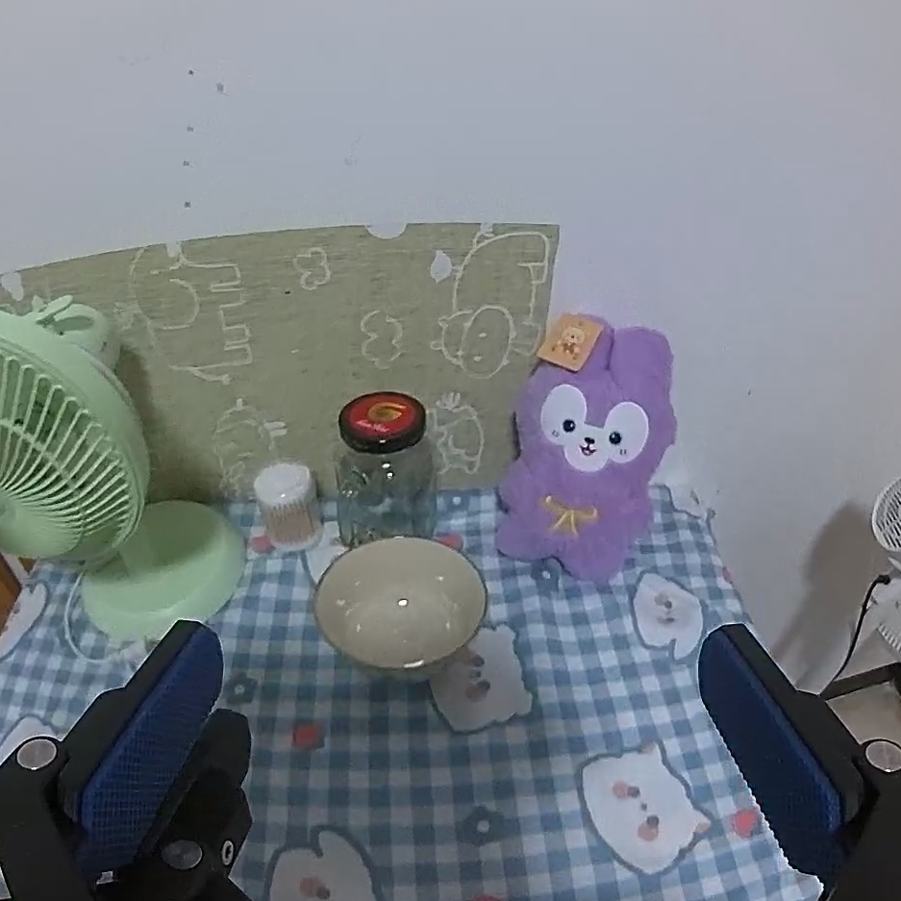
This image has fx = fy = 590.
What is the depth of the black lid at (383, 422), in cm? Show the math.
Actual size ~ 6.9 cm
Edges: (338, 422), (425, 422)
Size in pixels = 425 - 338 = 87 px
Depth = focal length * actual size / size in pixels = 590 * 6.9 / 87 = 46.8 cm
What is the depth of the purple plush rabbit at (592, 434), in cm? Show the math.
Actual size ~ 20.4 cm
Edges: (560, 562), (618, 331)
Size in pixels = sqrt((618 - 560)**2 + (562 - 331)**2) = 238 px
Depth = focal length * actual size / size in pixels = 590 * 20.4 / 238 = 50.6 cm
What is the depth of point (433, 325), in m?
0.50
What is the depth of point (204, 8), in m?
0.31
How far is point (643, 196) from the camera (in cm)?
43.5
